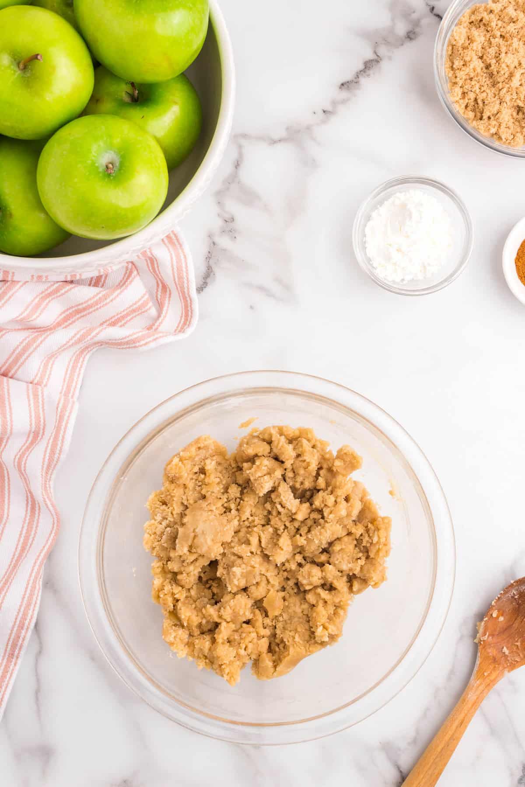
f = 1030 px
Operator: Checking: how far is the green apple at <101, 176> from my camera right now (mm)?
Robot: Looks like 562 millimetres.
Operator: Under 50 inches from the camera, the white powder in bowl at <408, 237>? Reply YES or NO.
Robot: YES.
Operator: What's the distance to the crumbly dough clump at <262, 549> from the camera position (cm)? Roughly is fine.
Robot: Its depth is about 67 centimetres.
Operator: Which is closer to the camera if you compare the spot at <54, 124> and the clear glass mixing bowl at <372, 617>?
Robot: The closer one is the spot at <54, 124>.
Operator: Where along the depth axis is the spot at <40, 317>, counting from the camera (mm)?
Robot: It's roughly 682 millimetres from the lens.
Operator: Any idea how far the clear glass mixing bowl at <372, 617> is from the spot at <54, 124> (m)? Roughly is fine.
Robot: roughly 0.38 metres
